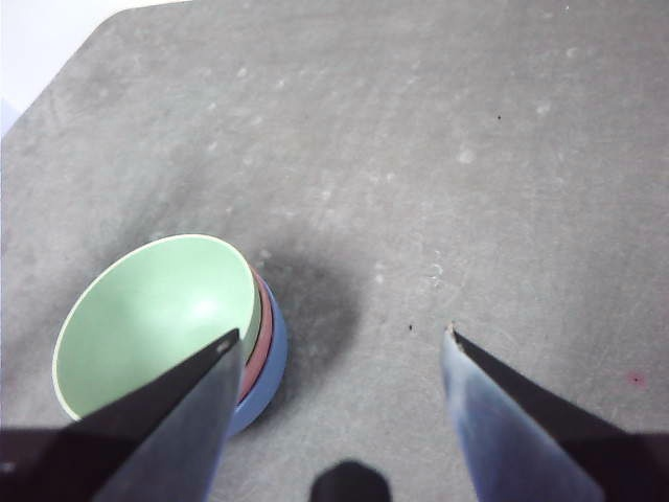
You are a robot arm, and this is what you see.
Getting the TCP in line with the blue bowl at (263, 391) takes 54 millimetres to the left and 138 millimetres down.
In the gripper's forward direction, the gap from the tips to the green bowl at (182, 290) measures 240 millimetres.
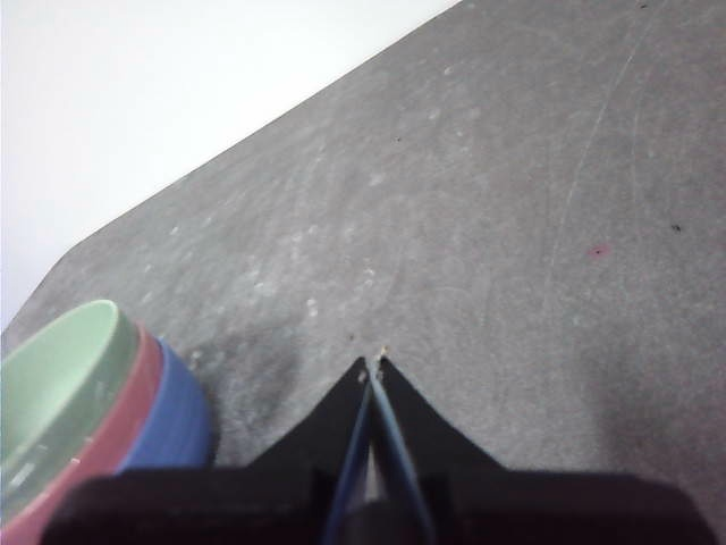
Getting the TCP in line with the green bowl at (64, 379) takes 203 millimetres to the left and 118 millimetres down.
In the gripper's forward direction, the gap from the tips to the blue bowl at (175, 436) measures 108 millimetres.
